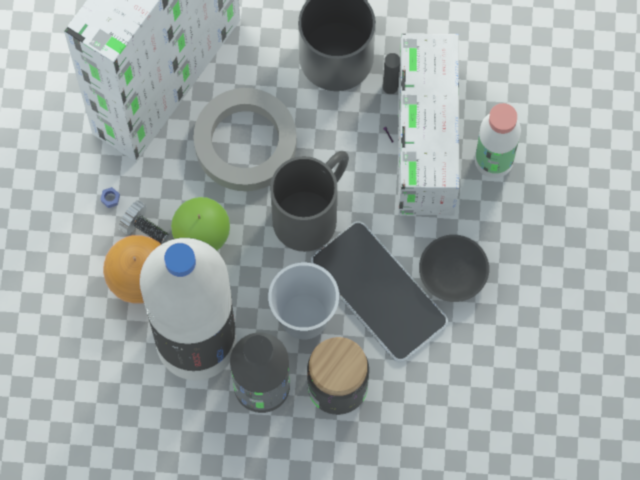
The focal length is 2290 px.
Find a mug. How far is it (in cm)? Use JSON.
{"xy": [306, 200], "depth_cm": 254.2}
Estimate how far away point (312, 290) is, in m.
2.495
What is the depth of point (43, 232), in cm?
253.5
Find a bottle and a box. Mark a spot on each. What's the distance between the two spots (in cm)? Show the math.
Bottle: pixel (189, 308), depth ~ 224.9 cm
Box: pixel (428, 124), depth ~ 247.2 cm
Difference across the image ~ 31.1 cm
Depth difference = 247.2 - 224.9 = 22.3 cm
Total distance = sqrt(difference across the image**2 + depth difference**2) = sqrt(31.1**2 + 22.3**2) = 38.3 cm
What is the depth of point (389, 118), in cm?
257.5
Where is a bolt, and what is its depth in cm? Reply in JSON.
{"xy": [141, 223], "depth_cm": 251.2}
